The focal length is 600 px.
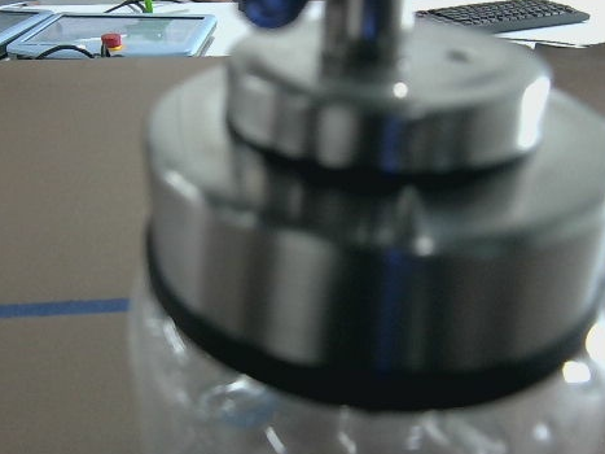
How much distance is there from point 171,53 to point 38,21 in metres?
0.303

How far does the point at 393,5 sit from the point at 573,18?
3.372ft

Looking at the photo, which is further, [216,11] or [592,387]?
[216,11]

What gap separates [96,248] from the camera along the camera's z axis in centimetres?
34.3

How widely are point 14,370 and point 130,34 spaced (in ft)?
2.643

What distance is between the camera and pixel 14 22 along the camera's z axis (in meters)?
0.982

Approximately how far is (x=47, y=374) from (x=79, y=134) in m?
0.256

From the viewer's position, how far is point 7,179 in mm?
404

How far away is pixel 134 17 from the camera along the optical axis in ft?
3.429

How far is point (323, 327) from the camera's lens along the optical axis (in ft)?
0.830

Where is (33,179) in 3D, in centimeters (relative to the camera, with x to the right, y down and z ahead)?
(-18.7, -3.3, 40.6)

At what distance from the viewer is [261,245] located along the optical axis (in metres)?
0.252

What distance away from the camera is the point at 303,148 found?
0.291 metres

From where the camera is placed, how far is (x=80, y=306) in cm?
30.2

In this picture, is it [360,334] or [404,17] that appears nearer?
[360,334]

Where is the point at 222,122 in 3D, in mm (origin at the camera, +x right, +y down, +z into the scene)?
(-46, -60, 340)

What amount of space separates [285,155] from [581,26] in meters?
1.031

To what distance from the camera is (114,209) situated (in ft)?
1.241

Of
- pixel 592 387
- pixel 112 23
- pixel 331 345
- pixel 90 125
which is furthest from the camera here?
pixel 112 23

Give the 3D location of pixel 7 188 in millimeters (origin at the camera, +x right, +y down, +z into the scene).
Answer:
(-200, -26, 395)

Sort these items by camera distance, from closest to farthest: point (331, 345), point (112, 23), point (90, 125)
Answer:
point (331, 345), point (90, 125), point (112, 23)

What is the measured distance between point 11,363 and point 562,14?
1.173 m
